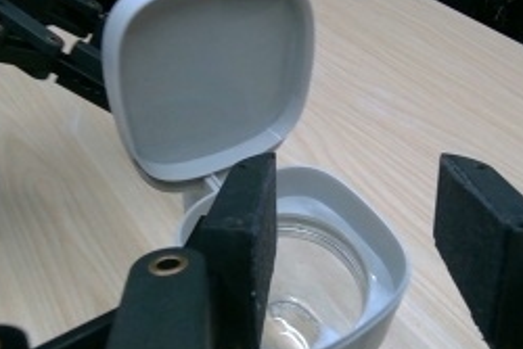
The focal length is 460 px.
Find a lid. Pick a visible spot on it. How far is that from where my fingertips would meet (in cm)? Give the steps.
Where the fingertips would meet: pixel (355, 186), depth ≈ 11.2 cm
Lid: pixel (208, 38), depth ≈ 15.3 cm
Ahead = object depth - fingertip depth = 15.3 - 11.2 = 4.1 cm
Right of the fingertips ≈ -4.6 cm
Down from the fingertips ≈ -4.8 cm
Straight-line distance = √(ahead² + right² + down²) = √(4.1² + (-4.6)² + (-4.8)²) = 7.8 cm
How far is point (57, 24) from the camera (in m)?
0.23
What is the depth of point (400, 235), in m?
0.30
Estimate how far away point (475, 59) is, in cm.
50.5
